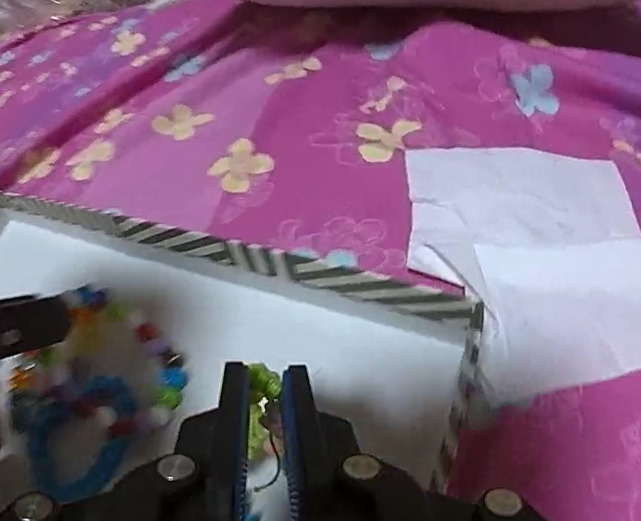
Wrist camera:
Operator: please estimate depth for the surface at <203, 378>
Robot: roughly 19.7 centimeters
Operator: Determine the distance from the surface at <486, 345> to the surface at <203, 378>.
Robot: roughly 12.3 centimeters
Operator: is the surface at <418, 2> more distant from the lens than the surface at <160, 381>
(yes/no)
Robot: yes
